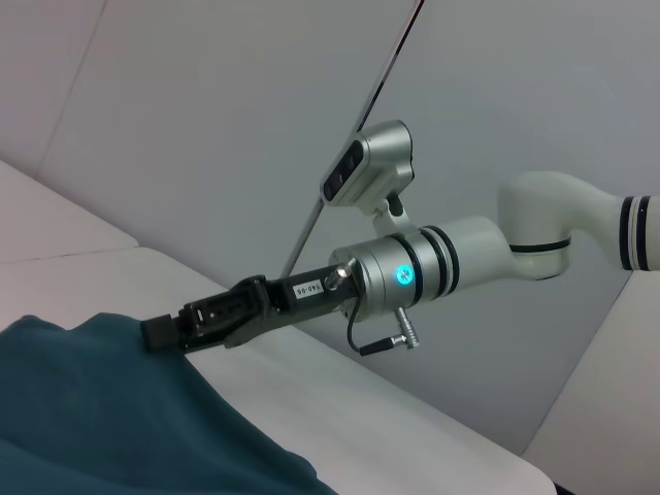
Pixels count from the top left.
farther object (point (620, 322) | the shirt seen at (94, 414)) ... point (620, 322)
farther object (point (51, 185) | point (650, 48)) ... point (51, 185)
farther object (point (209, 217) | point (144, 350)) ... point (209, 217)
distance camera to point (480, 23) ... 72.9 cm
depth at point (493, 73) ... 73.2 cm
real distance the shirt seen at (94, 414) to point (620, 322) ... 59.6 cm
